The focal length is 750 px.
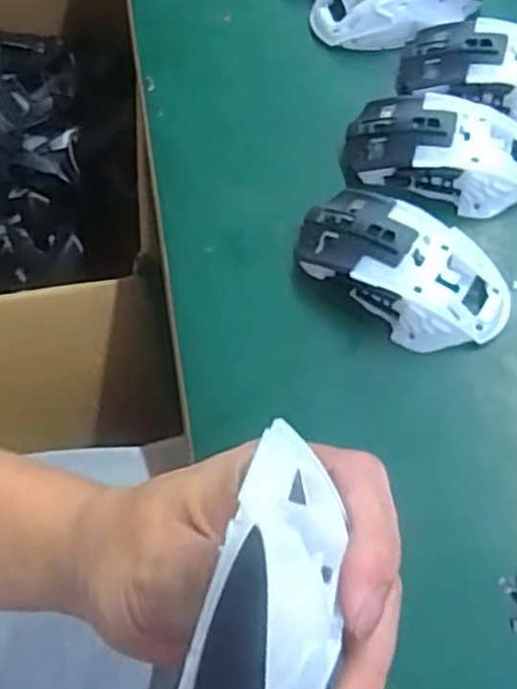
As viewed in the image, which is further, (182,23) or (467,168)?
(182,23)

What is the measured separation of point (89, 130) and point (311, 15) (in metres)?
0.275

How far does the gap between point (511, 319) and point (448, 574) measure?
131 mm

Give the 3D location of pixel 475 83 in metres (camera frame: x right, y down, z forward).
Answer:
(0.127, -0.154, 0.416)

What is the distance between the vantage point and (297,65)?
470 mm

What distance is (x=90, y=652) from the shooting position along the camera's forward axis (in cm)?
43.9

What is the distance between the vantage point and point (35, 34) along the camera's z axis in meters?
0.736

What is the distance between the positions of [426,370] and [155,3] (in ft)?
1.033

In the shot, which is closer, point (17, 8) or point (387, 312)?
point (387, 312)

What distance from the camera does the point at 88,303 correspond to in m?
0.541

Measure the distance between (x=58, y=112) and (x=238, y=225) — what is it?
0.336 metres

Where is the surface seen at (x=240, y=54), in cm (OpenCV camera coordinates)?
(-1.2, -19.2, 47.8)

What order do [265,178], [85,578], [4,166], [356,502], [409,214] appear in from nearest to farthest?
[356,502], [85,578], [409,214], [265,178], [4,166]

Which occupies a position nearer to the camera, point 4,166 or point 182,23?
point 182,23

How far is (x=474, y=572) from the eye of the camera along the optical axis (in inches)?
14.10

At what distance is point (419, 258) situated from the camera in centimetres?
37.9

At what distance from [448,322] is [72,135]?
17.18 inches

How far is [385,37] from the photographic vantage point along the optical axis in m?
0.457

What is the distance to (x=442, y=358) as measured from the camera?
1.291ft

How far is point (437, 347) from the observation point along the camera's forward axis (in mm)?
392

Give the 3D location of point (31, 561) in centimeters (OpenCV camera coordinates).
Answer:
(-8.1, 7.6, 29.6)

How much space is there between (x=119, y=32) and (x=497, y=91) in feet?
1.325

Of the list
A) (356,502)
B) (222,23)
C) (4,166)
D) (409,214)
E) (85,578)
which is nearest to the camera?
(356,502)
